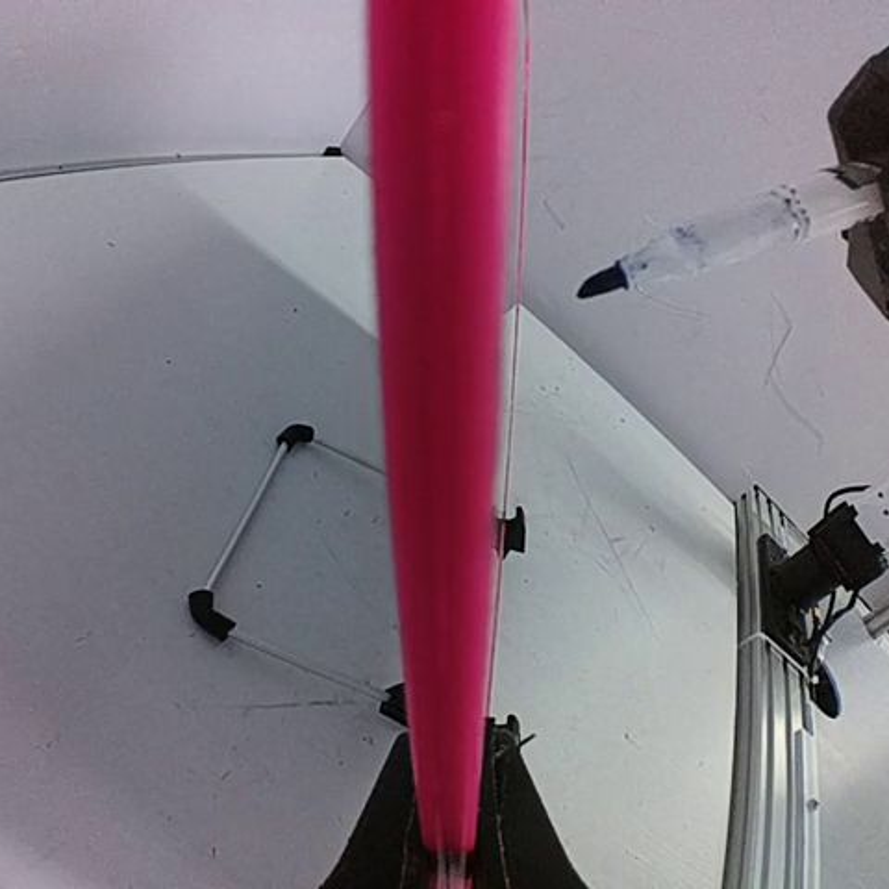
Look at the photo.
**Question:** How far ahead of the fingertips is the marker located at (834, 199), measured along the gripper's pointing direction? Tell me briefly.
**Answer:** Close to 0.022 m.

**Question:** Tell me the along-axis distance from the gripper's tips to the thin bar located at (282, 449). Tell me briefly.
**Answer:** The thin bar located at (282, 449) is 0.276 m ahead.

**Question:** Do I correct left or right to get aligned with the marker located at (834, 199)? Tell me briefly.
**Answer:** I'm going with right.

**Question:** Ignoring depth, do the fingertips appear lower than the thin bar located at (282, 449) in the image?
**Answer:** Yes.

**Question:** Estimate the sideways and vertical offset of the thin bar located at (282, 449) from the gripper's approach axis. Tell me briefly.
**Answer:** Move 0.110 m to the left and 0.085 m down.

